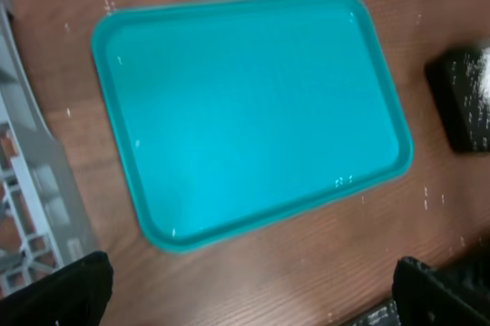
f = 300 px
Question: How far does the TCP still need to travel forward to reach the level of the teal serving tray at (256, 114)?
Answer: 322mm

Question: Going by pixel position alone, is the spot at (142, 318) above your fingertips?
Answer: no

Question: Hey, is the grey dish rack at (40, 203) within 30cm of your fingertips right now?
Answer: yes

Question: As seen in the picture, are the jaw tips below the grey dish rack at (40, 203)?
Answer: yes

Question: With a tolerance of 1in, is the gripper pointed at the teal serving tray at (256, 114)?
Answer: no

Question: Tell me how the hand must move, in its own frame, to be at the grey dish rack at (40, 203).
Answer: left 166mm, down 55mm, forward 119mm

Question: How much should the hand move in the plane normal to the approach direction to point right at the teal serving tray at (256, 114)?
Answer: right 3mm, down 45mm

